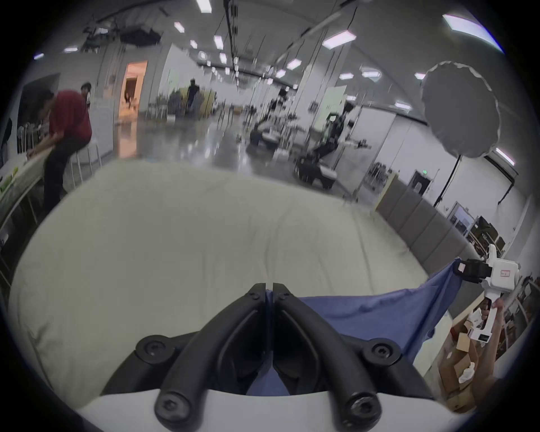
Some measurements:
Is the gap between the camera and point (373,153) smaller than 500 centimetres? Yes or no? Yes.
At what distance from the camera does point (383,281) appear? Approximately 52.4 centimetres.
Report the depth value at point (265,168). Approximately 259.6 centimetres.
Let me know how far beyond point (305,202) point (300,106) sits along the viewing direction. Approximately 404.5 centimetres.
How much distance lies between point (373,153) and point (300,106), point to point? Approximately 399.9 centimetres.
